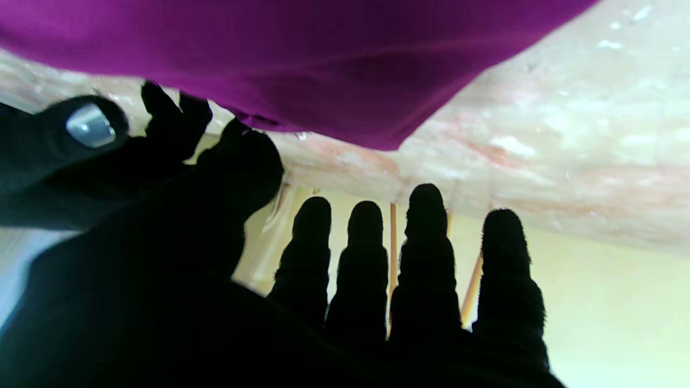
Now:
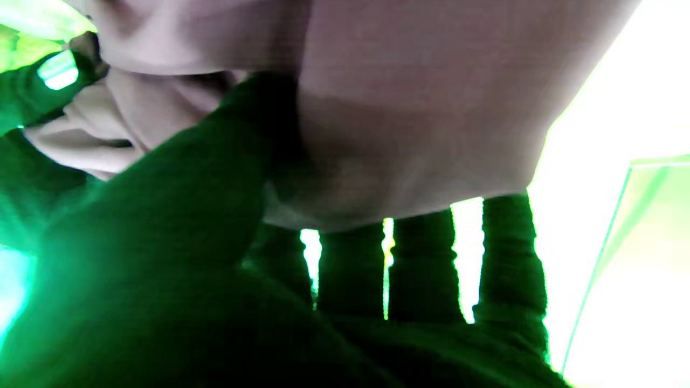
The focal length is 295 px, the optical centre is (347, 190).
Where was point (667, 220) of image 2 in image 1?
out of view
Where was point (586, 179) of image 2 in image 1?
[668, 304]
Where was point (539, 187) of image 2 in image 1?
[612, 312]
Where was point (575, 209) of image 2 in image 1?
[665, 342]
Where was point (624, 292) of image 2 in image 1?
out of view
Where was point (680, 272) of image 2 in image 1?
out of view
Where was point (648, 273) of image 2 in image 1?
out of view
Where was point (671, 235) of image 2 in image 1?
out of view
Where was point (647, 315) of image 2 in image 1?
out of view
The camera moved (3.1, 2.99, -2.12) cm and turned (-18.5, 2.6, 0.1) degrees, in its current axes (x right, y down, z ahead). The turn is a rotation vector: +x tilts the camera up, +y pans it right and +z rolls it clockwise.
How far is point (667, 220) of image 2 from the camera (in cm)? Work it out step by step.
Same point in image 1: out of view, so can't triangulate
Depth by eye ≈ 34.3 cm
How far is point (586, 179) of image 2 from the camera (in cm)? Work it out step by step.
Same point in image 1: (668, 304)
Lens distortion: too large to triangulate
Depth by eye ≈ 38.3 cm
